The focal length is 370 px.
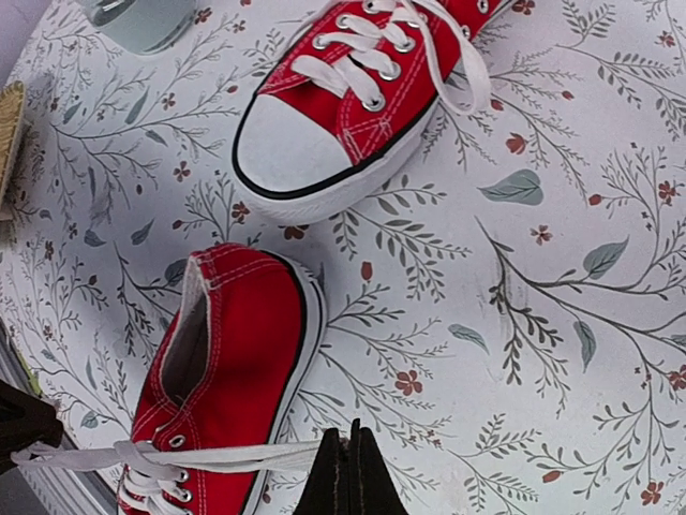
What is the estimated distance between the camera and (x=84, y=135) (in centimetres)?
26.0

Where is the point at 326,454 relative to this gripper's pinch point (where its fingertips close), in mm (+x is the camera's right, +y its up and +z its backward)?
(-6, 6, 17)

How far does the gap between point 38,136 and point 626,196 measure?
515 millimetres

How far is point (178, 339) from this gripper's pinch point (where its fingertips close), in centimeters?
9.2

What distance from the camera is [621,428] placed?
0.146m

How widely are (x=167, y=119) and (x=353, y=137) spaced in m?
0.162

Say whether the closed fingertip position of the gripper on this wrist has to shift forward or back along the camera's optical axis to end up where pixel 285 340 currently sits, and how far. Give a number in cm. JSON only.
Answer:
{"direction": "forward", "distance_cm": 6.8}

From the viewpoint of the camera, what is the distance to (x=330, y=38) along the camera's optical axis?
0.153 metres

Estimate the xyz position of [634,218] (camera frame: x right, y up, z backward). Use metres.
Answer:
(0.155, 0.020, -0.153)

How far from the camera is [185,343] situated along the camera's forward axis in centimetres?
14.9

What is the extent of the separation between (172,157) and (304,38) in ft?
0.413

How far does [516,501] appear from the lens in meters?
0.157

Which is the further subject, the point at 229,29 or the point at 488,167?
the point at 229,29

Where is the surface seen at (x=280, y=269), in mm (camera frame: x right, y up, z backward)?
(-29, -7, -163)

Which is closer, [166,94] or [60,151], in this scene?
[166,94]

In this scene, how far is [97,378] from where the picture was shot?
9.32 inches

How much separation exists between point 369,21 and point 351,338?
160 mm

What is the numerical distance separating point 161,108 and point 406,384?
0.250 m

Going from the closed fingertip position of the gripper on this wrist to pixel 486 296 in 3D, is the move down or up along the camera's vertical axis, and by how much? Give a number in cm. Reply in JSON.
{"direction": "up", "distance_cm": 3.2}

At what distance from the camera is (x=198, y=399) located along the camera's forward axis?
0.520 feet

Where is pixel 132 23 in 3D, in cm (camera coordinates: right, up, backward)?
(-15.2, 16.6, -19.5)

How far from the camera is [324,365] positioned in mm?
191

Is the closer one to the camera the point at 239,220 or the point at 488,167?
the point at 488,167

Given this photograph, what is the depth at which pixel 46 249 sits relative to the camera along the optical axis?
265 mm

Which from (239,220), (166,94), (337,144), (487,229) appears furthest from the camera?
(166,94)

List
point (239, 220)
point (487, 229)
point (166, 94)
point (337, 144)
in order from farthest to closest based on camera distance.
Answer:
point (166, 94) → point (239, 220) → point (487, 229) → point (337, 144)

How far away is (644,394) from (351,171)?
0.650 ft
